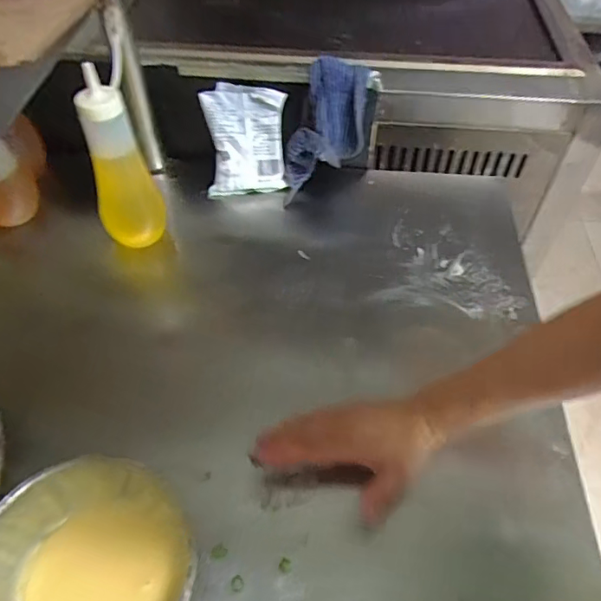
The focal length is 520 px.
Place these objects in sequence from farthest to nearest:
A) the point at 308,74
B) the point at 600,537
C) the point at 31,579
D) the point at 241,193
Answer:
the point at 600,537 > the point at 241,193 > the point at 308,74 > the point at 31,579

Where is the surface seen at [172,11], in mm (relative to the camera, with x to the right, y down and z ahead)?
(-299, -676, 1221)

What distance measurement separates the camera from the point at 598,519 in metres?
1.328

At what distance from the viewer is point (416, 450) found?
0.460 meters

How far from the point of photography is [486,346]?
2.024 feet

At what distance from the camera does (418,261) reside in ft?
2.195

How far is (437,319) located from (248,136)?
353mm

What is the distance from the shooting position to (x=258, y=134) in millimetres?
709

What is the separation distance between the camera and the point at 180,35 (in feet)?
4.245

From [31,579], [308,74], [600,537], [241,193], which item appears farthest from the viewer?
[600,537]

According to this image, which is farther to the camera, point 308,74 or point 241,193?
point 241,193

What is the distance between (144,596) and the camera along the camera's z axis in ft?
1.329

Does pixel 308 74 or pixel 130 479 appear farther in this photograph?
pixel 308 74

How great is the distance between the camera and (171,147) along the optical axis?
800 millimetres

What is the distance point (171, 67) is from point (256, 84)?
0.373 feet

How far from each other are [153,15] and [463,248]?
989 millimetres

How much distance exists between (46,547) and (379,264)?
0.463 meters

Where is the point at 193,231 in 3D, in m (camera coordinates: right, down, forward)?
(-0.173, -0.112, 0.845)

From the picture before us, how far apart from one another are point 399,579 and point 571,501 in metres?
0.187

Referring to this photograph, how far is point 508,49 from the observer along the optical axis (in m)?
1.185

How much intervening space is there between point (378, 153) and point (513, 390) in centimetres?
52.6

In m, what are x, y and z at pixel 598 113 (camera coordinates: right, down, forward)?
(0.453, -0.283, 0.791)

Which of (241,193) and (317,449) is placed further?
(241,193)
